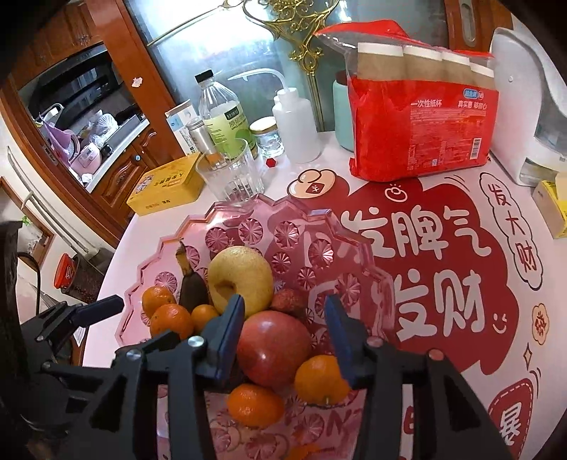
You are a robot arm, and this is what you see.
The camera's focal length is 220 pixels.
Find the depth of the point at 343,110. Reply in plain English. Roughly 28.1 cm from the viewpoint.
Tell me which of the point at 382,179 and the point at 442,244 is more distant from the lens. Reply in plain English. The point at 382,179 is the farther one.
How far off is the point at 139,214 from whoever took this picture? Reply in plain English. Approximately 40.6 cm.
How far is the point at 427,143 from me, looking through this camera? Reply in plain English. The point at 427,143 sits about 22.2 cm away.
The point at 304,410 is less than 8 cm from camera, true? Answer yes or no. No
how far away is the point at 343,110 from the point at 262,425
Reply in plain English. Somewhere around 39.8 cm.
Is the point at 262,425 less than 9 cm away from where the picture was taken? Answer yes or no. No
need distance the point at 442,244 to the point at 139,214
Reply in plain English. Best guess: 55.7 cm.
